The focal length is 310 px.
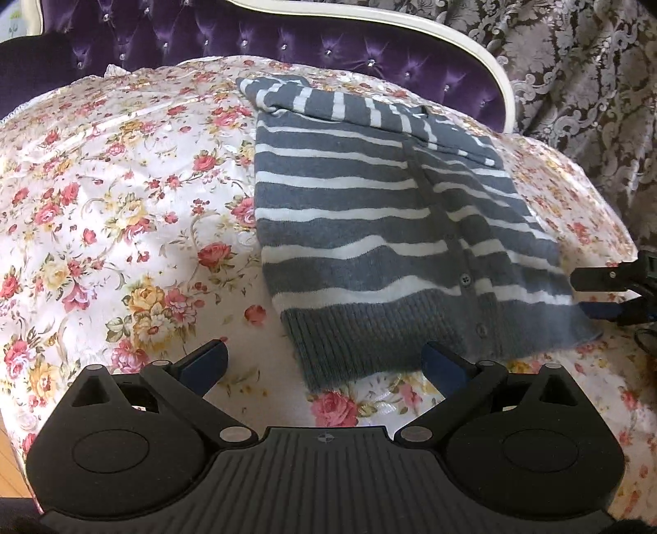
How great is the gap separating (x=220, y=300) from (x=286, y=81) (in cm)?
38.2

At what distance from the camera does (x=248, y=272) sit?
0.597ft

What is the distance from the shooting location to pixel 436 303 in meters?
0.170

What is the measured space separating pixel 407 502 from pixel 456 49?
772 mm

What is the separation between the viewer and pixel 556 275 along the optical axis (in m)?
0.243

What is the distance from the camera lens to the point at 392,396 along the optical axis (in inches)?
5.49

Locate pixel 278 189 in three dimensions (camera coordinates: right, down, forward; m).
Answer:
(-0.035, -0.065, 0.226)

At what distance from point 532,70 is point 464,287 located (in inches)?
29.15

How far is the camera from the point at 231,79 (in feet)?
1.361

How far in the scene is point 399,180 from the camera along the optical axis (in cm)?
25.6

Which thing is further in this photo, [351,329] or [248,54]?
[248,54]

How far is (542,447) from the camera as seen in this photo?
4.5 cm

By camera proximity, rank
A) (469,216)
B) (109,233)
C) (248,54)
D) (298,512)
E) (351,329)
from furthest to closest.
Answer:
(248,54), (469,216), (109,233), (351,329), (298,512)

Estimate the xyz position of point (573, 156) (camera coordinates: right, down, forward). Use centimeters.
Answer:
(72.9, -34.5, 61.9)

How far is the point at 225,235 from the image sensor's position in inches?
7.99

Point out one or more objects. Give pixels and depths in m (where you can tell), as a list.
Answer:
- floral bedspread (115, 197): 0.203 m
- purple tufted headboard (288, 45): 0.521 m
- patterned damask curtain (583, 82)

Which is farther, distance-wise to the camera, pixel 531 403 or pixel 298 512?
pixel 531 403

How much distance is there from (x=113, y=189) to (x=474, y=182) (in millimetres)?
346
